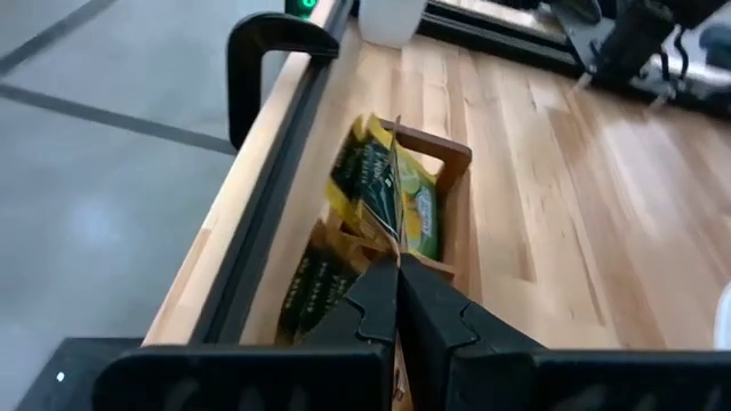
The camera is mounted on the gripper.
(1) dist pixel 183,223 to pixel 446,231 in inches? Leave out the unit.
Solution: 45.4
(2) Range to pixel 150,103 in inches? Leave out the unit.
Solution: 59.2
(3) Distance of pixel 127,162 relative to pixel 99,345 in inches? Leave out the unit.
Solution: 39.7
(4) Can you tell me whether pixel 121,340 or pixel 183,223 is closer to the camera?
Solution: pixel 121,340
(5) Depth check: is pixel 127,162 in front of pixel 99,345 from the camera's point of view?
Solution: No
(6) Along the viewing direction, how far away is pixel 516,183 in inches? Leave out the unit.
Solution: 12.8
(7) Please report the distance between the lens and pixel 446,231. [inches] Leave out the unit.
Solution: 8.7
